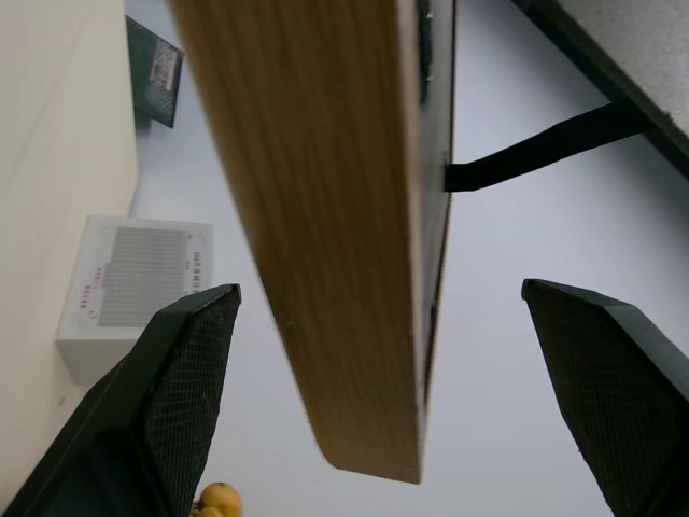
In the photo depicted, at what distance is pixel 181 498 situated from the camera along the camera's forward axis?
2.68 inches

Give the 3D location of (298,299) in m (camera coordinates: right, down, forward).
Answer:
(-0.008, 0.008, 0.080)

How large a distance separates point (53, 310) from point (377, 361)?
41.7cm

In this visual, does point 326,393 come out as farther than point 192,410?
Yes

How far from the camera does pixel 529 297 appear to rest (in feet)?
0.347

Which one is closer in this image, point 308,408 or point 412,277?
point 412,277

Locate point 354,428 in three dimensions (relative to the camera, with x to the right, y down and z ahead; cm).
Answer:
(0.4, 4.3, 10.6)

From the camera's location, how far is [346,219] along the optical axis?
67 millimetres

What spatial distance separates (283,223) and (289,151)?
0.042ft

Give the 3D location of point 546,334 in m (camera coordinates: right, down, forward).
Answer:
(0.047, 0.017, 0.096)

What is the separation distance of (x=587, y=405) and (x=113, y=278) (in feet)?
1.470

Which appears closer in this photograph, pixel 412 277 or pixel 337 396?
pixel 412 277

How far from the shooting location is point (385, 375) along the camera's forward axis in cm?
9.0

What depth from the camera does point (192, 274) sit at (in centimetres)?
46.3

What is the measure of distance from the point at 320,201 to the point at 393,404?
54 millimetres

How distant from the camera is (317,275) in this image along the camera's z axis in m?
0.075

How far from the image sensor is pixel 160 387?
2.42 inches

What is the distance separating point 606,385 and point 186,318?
0.073m

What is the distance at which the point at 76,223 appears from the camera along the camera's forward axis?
0.466m

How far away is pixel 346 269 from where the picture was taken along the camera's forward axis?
0.073 meters

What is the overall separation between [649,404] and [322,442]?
79 mm
